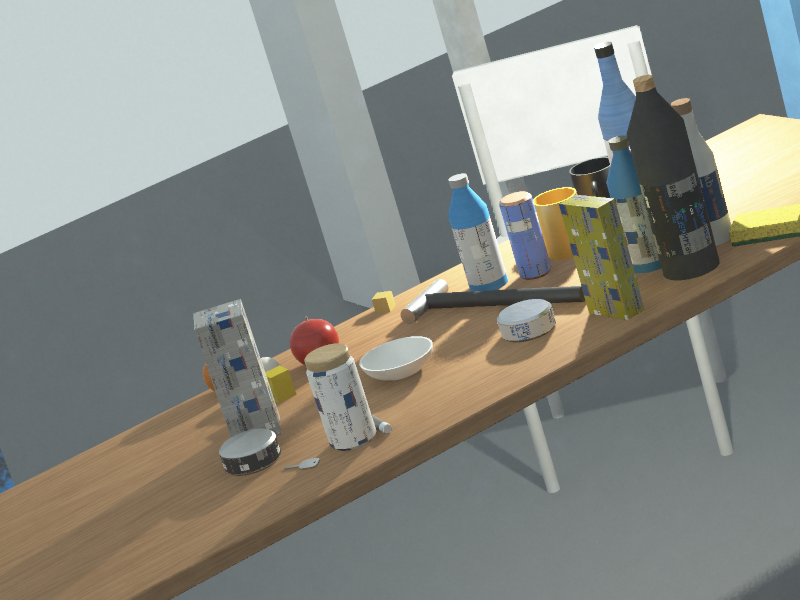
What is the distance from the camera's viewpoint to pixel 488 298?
11.896ft

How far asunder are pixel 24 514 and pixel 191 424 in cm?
29.8

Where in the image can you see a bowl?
[397,358]

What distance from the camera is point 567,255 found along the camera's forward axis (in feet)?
12.27

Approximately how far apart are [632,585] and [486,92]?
118.5 centimetres

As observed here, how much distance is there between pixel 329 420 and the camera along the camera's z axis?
10.704ft

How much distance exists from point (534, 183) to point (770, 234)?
134.76 inches

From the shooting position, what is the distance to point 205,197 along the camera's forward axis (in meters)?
7.82

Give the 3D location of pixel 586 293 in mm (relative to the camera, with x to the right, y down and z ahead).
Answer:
(279, -10, 3480)

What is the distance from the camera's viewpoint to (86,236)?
7.79 metres

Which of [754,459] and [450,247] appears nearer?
[754,459]

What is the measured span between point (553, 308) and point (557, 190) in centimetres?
28.8

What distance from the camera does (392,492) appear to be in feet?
17.14

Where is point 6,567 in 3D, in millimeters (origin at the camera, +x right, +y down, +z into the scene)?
(-549, 373, 3240)

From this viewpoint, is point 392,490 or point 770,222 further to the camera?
point 392,490

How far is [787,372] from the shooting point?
17.126 feet

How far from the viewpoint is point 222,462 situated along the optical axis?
10.889 ft

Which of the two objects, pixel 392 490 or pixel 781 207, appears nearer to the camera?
pixel 781 207
